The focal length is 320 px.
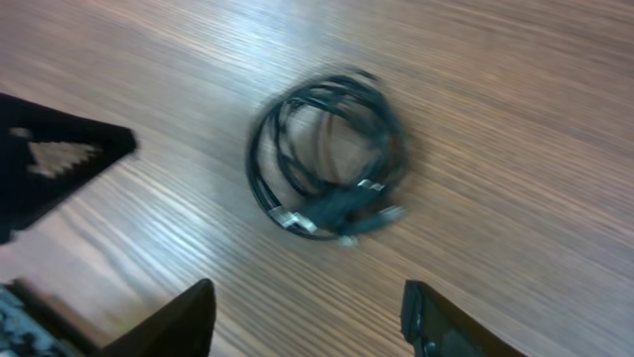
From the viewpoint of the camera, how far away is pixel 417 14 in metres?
0.25

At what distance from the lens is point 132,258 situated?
0.35 meters

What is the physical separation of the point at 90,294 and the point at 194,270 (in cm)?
15.5

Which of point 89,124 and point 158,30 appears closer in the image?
point 89,124

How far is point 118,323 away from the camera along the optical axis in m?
0.36

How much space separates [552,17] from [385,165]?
0.501 ft

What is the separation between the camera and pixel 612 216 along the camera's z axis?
0.21 m

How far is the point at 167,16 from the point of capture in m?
0.32

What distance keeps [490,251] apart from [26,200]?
0.29m

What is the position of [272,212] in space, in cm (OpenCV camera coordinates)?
(-3.7, 3.2, 29.3)

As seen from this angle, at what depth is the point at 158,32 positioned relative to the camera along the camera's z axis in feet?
1.07

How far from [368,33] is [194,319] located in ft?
0.81

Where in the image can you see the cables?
(327, 163)

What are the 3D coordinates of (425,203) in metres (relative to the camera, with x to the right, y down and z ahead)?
(0.088, 0.021, 0.252)

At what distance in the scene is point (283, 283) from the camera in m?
0.29

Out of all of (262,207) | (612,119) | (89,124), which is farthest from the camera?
(262,207)

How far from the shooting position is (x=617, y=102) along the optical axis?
21.2 cm

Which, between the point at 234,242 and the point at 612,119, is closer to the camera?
the point at 612,119
